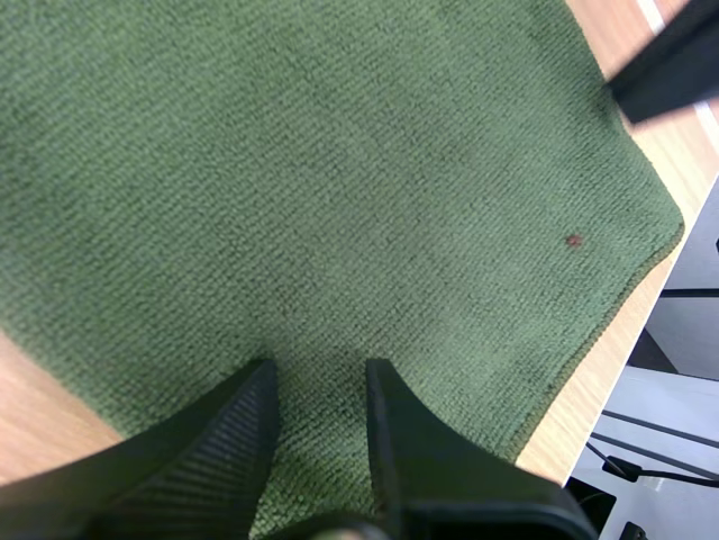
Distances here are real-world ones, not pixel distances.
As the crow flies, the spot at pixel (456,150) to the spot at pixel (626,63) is 9 cm.
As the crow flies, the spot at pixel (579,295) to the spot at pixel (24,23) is 18 cm.
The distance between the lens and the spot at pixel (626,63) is 17 cm.
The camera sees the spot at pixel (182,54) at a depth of 11 cm.
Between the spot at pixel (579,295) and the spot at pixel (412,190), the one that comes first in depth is the spot at pixel (412,190).
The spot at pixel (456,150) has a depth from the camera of 14 cm.
